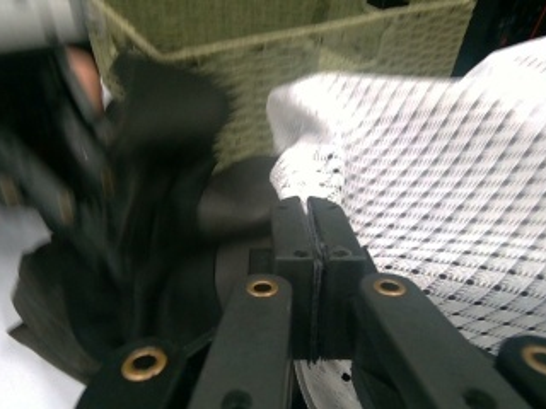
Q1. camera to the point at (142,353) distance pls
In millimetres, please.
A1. 55 mm from the camera.

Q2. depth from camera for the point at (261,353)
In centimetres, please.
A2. The camera is 5.3 cm from the point at (261,353).

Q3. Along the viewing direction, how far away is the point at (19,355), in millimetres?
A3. It's roughly 223 mm from the lens.

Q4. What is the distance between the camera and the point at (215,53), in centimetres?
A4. Depth: 28.3 cm.

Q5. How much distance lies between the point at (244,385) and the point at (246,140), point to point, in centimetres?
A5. 31.2 cm or so.

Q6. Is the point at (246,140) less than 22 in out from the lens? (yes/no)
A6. yes

